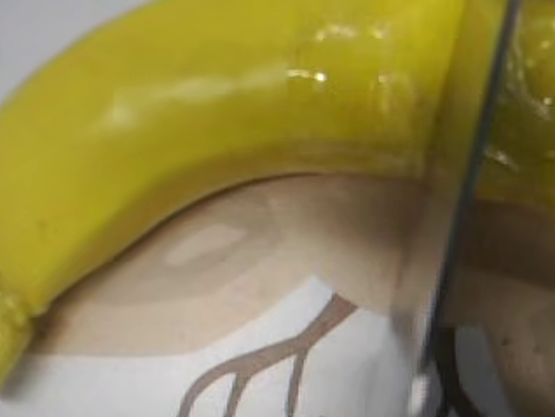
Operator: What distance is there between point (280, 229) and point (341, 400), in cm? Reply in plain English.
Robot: Around 3.3 cm.
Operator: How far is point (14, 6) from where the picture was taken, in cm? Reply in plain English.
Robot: Around 17.0 cm.
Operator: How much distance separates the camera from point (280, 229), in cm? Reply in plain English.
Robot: About 15.6 cm.
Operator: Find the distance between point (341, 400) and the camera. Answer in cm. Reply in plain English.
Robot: Estimated at 15.1 cm.
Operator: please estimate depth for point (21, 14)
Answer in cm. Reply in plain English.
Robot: The camera is 17.0 cm from point (21, 14).
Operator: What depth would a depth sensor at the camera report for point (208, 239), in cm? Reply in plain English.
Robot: Maybe 15.8 cm.
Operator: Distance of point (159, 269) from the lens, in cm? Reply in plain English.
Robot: Maybe 15.8 cm.
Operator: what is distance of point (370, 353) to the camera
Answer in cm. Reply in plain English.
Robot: 15.1 cm from the camera.
